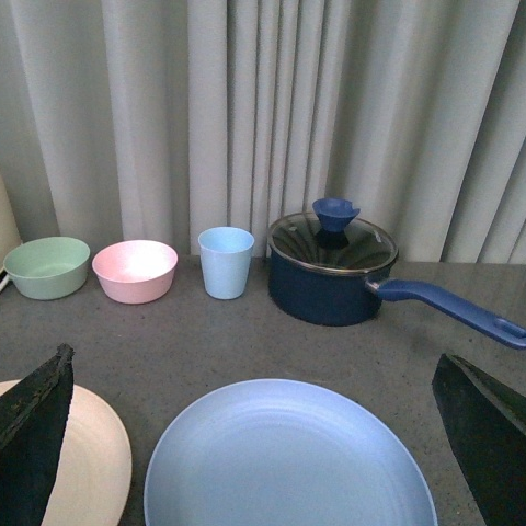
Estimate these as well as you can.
What's the distance from the claw tips to the light blue plate seen at column 290, row 461 in millimeters?
About 326 millimetres
